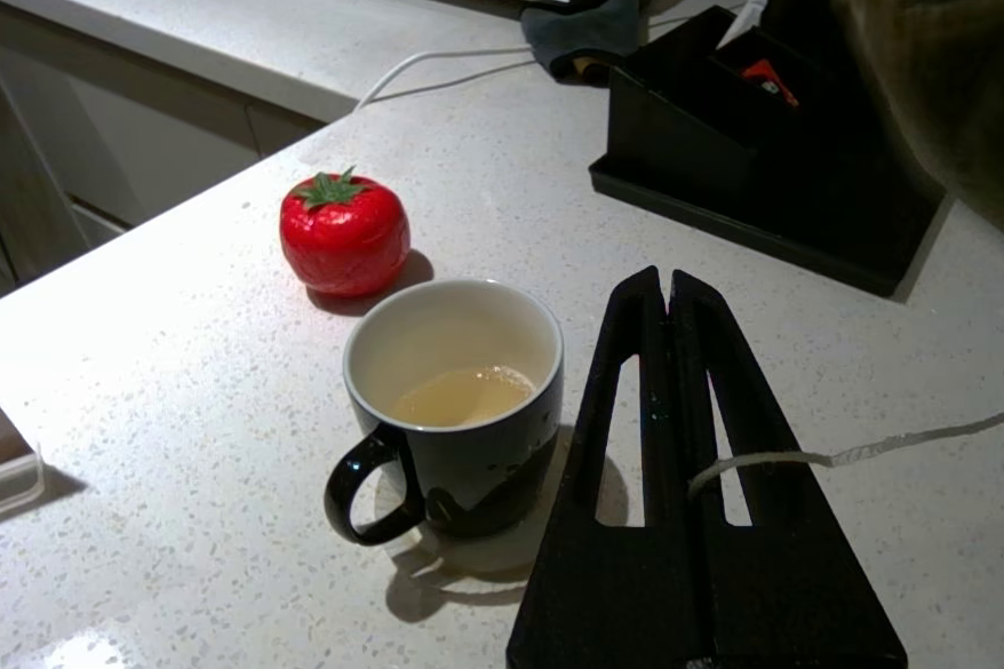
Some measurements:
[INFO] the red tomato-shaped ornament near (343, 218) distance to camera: 0.435 meters
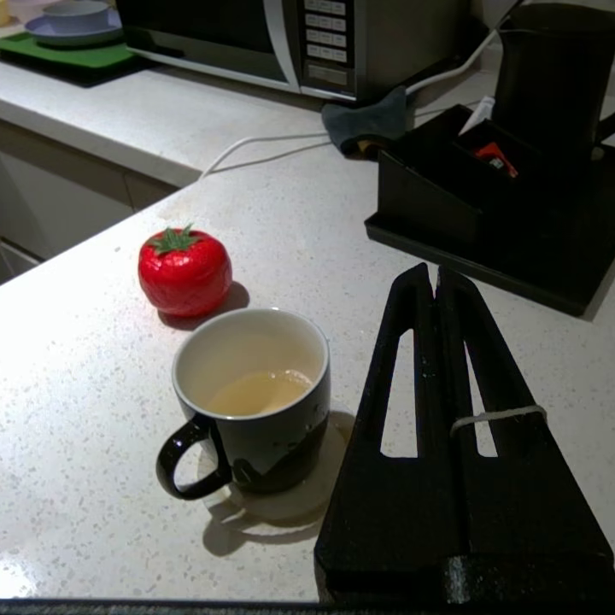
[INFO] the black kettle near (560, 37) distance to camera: 0.559 meters
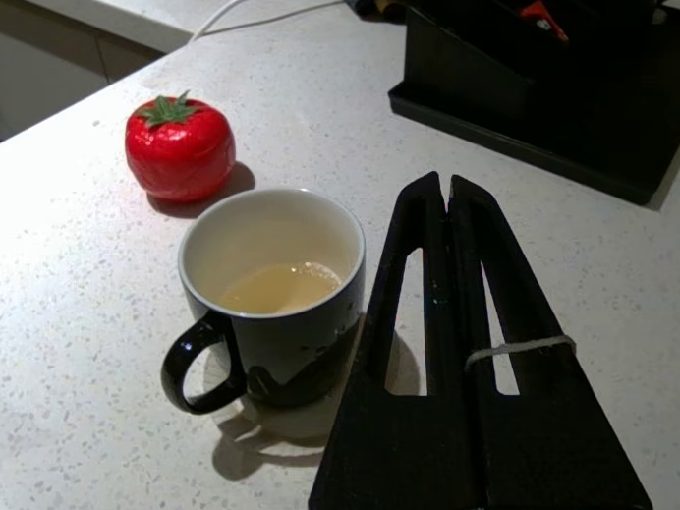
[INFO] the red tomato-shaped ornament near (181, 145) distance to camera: 0.438 meters
